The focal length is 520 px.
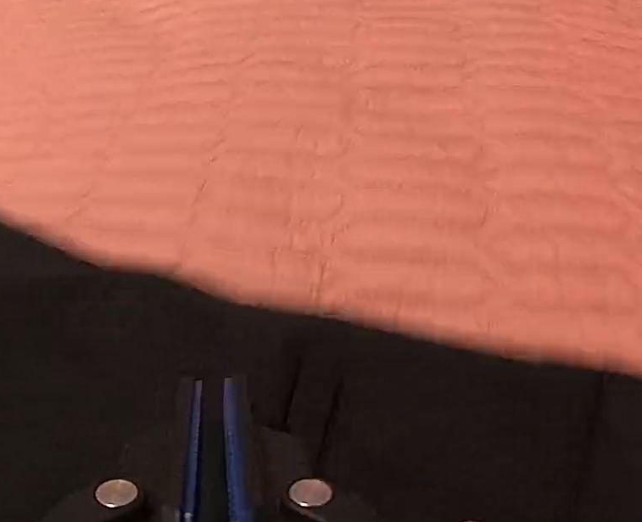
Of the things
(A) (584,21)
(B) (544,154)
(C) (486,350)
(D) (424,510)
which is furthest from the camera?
(A) (584,21)

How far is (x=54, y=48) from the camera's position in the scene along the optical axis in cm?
33.8

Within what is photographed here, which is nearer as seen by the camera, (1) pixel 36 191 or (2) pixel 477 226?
(2) pixel 477 226

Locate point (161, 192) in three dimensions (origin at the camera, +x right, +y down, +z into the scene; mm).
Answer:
(-73, -32, 234)

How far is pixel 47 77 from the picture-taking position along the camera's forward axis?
0.315 metres

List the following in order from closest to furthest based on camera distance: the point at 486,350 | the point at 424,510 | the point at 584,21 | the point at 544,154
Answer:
the point at 424,510, the point at 486,350, the point at 544,154, the point at 584,21

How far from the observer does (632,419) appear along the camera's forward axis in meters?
0.146

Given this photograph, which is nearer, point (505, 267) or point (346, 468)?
point (346, 468)

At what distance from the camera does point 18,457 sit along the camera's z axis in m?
0.159

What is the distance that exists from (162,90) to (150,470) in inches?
9.63

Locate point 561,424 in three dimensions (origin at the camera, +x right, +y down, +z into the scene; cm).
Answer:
(7.9, 5.1, 15.0)

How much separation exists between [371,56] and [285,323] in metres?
0.166

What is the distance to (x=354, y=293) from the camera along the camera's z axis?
0.630 ft

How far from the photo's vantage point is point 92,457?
0.522ft

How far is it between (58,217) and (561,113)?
0.832 feet

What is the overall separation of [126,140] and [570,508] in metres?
0.259

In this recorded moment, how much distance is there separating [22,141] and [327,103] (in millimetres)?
185

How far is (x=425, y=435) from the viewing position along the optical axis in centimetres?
15.4

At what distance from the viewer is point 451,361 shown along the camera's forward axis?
169 mm

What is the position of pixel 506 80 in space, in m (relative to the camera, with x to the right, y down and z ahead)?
(0.099, -0.091, 0.249)

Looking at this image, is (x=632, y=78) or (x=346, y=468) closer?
(x=346, y=468)

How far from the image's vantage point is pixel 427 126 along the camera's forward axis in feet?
0.778

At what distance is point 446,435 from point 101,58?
31.2 centimetres
